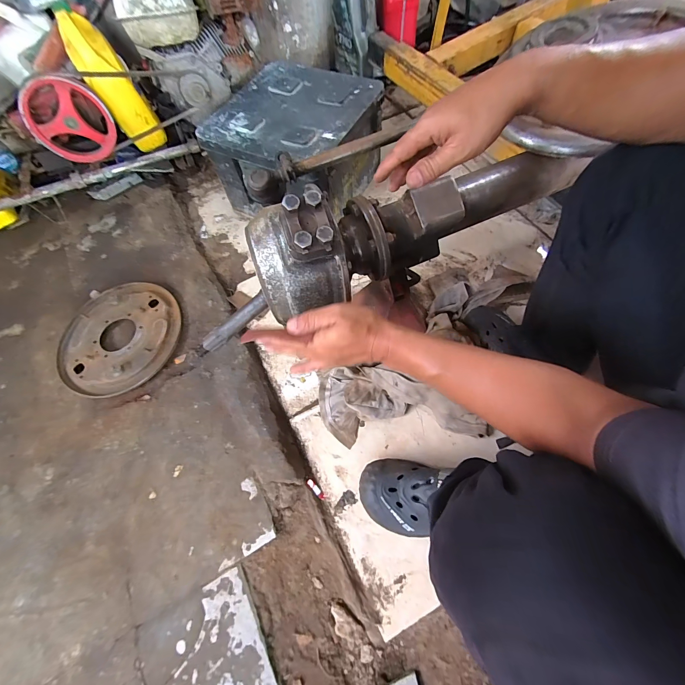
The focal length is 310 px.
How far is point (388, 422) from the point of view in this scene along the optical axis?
2.060 feet

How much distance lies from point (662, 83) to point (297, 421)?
65.4 cm

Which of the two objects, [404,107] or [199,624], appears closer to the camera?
[199,624]

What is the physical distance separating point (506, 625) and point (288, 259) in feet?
1.15

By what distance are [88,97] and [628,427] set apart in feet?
3.86

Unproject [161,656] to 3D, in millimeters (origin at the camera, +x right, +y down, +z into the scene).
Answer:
(-287, 497, 482)

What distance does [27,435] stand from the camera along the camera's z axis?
646 millimetres

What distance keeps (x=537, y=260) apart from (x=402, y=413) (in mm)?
500

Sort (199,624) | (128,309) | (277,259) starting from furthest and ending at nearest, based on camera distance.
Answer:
(128,309) > (199,624) > (277,259)

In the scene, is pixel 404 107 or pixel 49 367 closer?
pixel 49 367

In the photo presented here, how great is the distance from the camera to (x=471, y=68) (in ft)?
3.00

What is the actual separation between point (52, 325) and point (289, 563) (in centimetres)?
80.4

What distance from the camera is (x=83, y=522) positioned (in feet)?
1.87

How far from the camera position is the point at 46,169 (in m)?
0.85

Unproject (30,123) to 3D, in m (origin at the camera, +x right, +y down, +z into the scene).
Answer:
(-0.731, -0.515, 0.716)

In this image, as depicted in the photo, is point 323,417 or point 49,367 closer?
point 323,417

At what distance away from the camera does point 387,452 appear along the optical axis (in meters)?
0.60

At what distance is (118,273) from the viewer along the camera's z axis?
830 millimetres

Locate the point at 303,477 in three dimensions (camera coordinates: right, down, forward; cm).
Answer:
(-7.4, 25.7, 58.1)

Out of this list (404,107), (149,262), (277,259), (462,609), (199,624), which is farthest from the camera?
(404,107)

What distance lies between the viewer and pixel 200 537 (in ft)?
1.82

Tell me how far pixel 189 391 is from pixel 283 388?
0.677ft

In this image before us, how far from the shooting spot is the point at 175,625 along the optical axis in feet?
1.64
